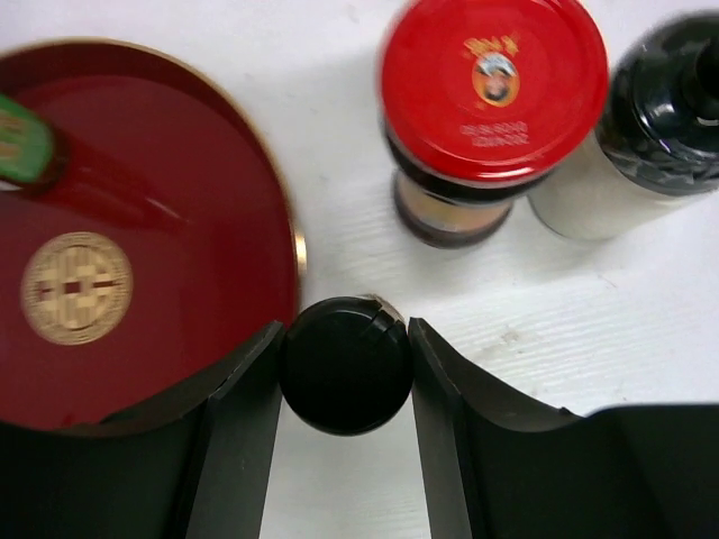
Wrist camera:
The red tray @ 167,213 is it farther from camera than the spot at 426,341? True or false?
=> true
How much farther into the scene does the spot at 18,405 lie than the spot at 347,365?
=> 148 millimetres farther.
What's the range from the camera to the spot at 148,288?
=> It's roughly 269 millimetres from the lens.
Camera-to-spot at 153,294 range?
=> I'd estimate 268 millimetres.
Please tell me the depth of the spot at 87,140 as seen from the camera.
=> I'd estimate 285 millimetres.
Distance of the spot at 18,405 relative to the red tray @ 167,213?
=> I'd say 150 millimetres.
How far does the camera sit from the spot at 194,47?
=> It's about 288 millimetres away.
